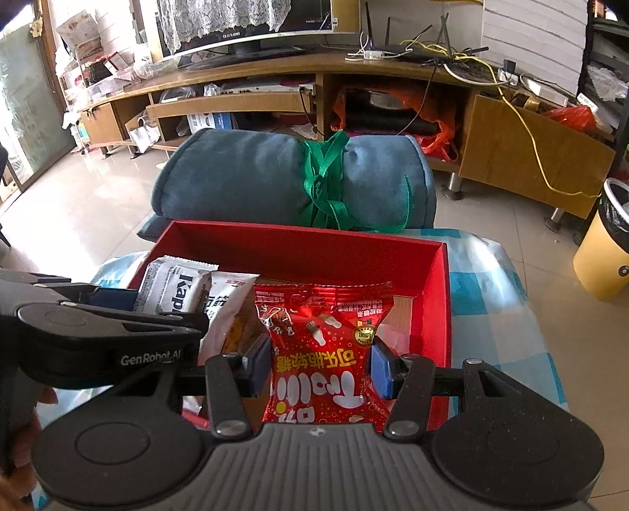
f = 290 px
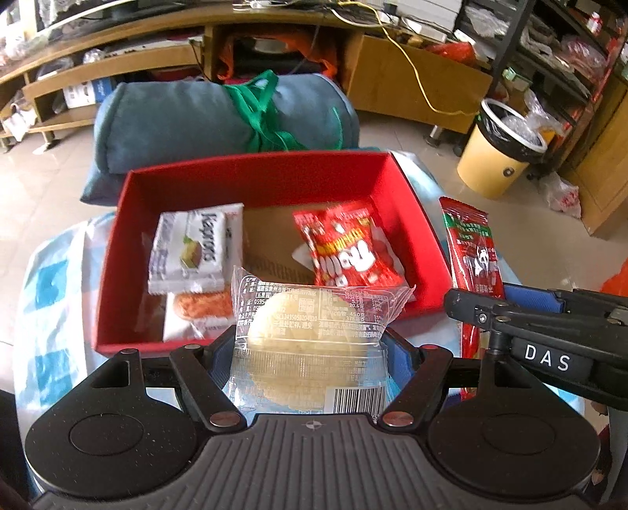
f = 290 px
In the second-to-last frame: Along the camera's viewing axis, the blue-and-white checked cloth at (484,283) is 28.4 centimeters out.
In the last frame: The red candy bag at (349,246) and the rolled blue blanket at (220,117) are 22.7 centimeters apart.
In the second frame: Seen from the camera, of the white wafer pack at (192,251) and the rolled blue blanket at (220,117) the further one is the rolled blue blanket.
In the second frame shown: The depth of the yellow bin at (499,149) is 70.4 centimeters.
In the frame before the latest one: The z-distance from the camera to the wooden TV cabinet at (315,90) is 67.9 centimeters.
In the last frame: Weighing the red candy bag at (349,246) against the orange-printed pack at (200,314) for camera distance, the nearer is the orange-printed pack.
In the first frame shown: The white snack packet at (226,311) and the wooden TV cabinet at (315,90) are 68.6 centimeters apart.
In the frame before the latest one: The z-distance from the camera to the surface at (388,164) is 35.0 centimeters.
